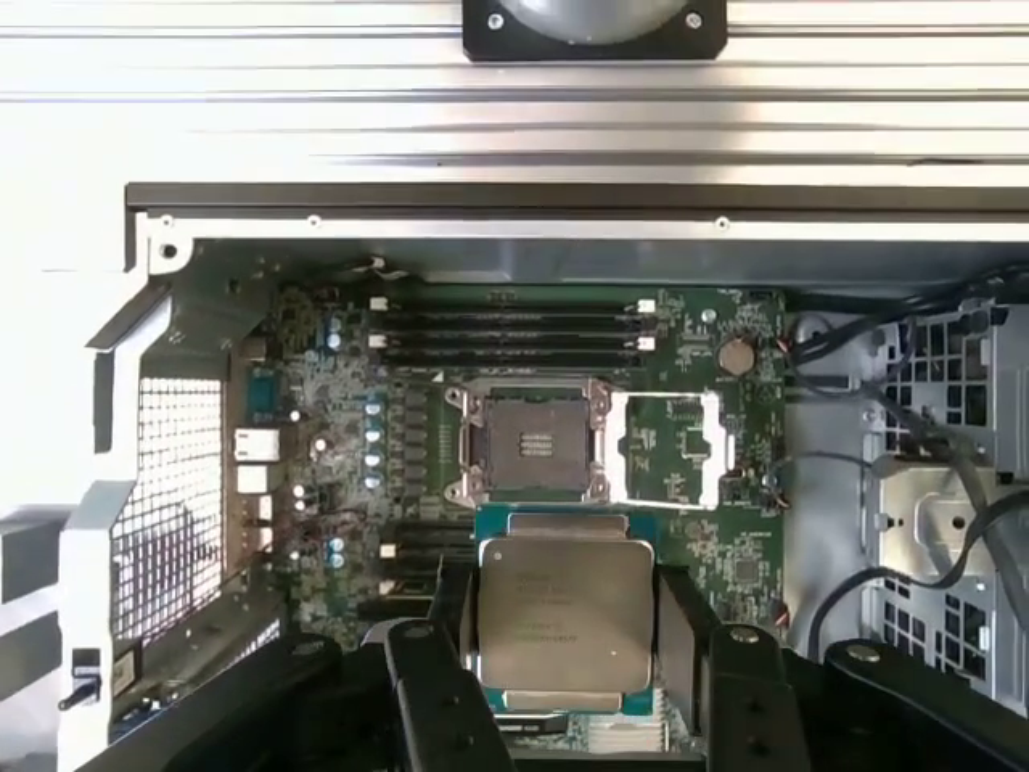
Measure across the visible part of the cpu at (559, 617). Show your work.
Actual size ≈ 4.9 cm
Endpoints: (555, 710), (564, 511)
Apparent size = √((564 - 555)² + (710 - 511)²) = 199 px
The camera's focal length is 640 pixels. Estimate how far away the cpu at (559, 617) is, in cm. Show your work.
Depth = focal length × actual size / apparent size = 640 × 4.9 / 199 = 15.8 cm
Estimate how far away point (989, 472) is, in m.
0.28
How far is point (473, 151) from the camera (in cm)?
20.5
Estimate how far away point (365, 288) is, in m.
0.36
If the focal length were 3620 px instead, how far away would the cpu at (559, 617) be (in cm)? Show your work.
Depth = focal length × actual size / apparent size = 3620 × 4.9 / 199 = 89.1 cm
